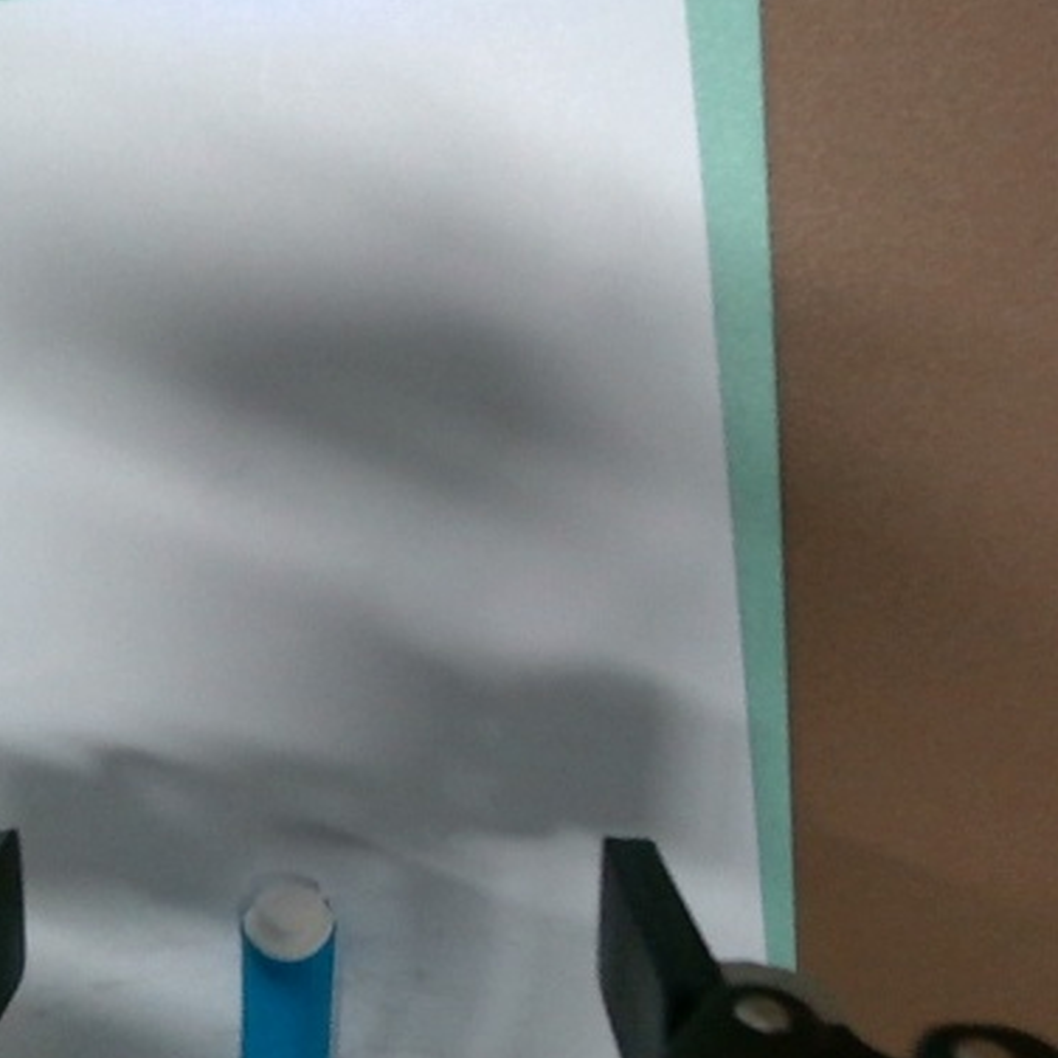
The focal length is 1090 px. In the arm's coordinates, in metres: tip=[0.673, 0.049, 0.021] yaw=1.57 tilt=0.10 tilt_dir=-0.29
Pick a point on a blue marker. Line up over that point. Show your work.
Blue marker: pixel (288, 921)
Going straight down, the gripper lands at: (331, 800)
Error right in the picture ≈ -0.007 m
Error up in the picture ≈ -0.020 m
Picture right, in the arm's axes = (cos(yaw), sin(yaw)) = (cos(1.57), sin(1.57)) = (0.001, 1.000)
Picture up, in the arm's axes = (-sin(yaw), cos(yaw)) = (-1.000, 0.001)
Move = error right · picture right + error up · picture up = -0.007 · (0.001, 1.000) + (-0.020) · (-1.000, 0.001) = (0.020, -0.007) m
Goal = tip + move = (0.673, 0.049) + (0.020, -0.007) = (0.693, 0.042) m
Length of the move = √(0.020² + (-0.007)²) = 0.021 m
Lined up to begin with (within 0.02 m)? 0.021 ≥ 0.02, so no
